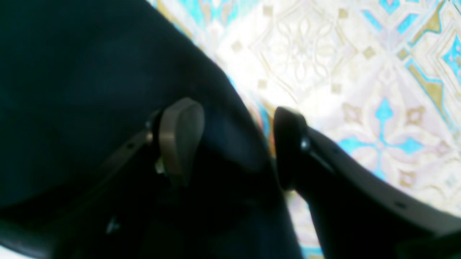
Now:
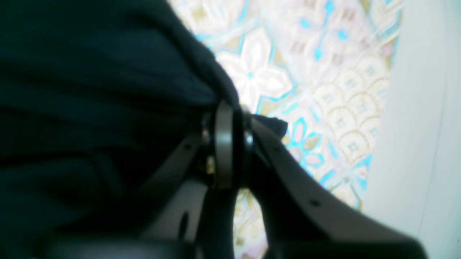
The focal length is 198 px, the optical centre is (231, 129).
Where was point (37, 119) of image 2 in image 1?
out of view
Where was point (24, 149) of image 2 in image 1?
out of view
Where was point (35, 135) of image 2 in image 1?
out of view
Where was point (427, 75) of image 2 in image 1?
out of view
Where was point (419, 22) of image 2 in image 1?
out of view
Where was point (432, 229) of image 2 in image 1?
out of view
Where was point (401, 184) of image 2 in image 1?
out of view
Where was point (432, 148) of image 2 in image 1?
out of view
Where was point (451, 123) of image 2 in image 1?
out of view
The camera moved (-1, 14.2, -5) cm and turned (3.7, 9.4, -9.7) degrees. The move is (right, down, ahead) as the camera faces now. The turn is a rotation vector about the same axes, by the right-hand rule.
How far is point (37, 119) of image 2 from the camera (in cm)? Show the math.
Same point in image 1: out of view, so can't triangulate
Depth by eye ~ 14.2 cm
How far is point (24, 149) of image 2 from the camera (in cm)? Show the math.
Same point in image 1: out of view, so can't triangulate
Depth by eye ~ 14.1 cm
